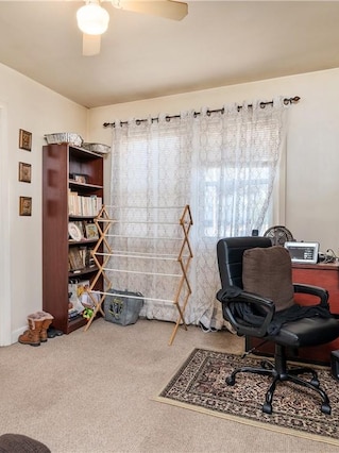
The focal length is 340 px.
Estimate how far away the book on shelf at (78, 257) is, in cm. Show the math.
Edges: (80, 247), (80, 270)
Physical size ≈ 25.3 cm
Size in pixels = 270 − 247 = 23 px
Depth = focal length × physical size ÷ size in pixels = 340 × 25.3 ÷ 23 = 374.0 cm
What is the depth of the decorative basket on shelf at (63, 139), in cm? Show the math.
Edges: (43, 137), (83, 140)
Physical size ≈ 39.9 cm
Size in pixels = √((83 − 43)² + (140 − 137)²) = 40 px
Depth = focal length × physical size ÷ size in pixels = 340 × 39.9 ÷ 40 = 339.1 cm
